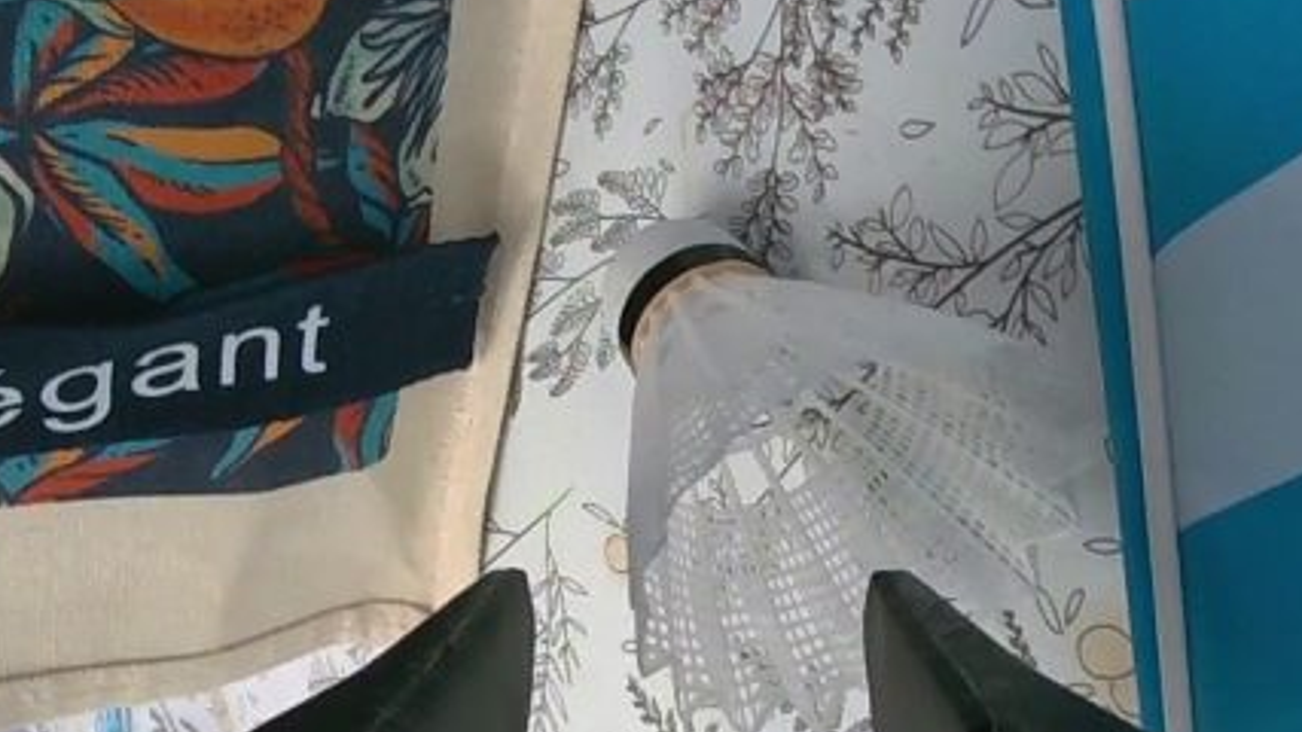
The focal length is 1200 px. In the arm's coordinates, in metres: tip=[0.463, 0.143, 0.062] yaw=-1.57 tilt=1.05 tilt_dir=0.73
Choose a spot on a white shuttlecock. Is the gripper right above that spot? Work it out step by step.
White shuttlecock: pixel (830, 437)
Where the gripper would land: (936, 545)
Offset right in the picture ≈ -0.021 m
Offset up in the picture ≈ 0.015 m
Picture right, in the arm's axes = (cos(yaw), sin(yaw)) = (cos(-1.57), sin(-1.57)) = (0.001, -1.000)
Picture up, in the arm's axes = (-sin(yaw), cos(yaw)) = (1.000, 0.001)
Move = offset right × picture right + offset up × picture up = -0.021 × (0.001, -1.000) + 0.015 × (1.000, 0.001) = (0.015, 0.021) m
Target = tip + move = (0.463, 0.143) + (0.015, 0.021) = (0.478, 0.164) m
Length of the move = √(0.015² + 0.021²) = 0.026 m
Lined up (within 0.02 m)? 0.026 ≥ 0.02, so no
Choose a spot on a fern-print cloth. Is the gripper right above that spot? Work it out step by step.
Fern-print cloth: pixel (818, 50)
Where the gripper would land: (936, 545)
Offset right in the picture ≈ -0.022 m
Offset up in the picture ≈ 0.075 m
Picture right, in the arm's axes = (cos(yaw), sin(yaw)) = (cos(-1.57), sin(-1.57)) = (0.001, -1.000)
Picture up, in the arm's axes = (-sin(yaw), cos(yaw)) = (1.000, 0.001)
Move = offset right × picture right + offset up × picture up = -0.022 × (0.001, -1.000) + 0.075 × (1.000, 0.001) = (0.075, 0.022) m
Target = tip + move = (0.463, 0.143) + (0.075, 0.022) = (0.538, 0.165) m
Length of the move = √(0.075² + 0.022²) = 0.078 m
Lined up (within 0.02 m)? 0.078 ≥ 0.02, so no
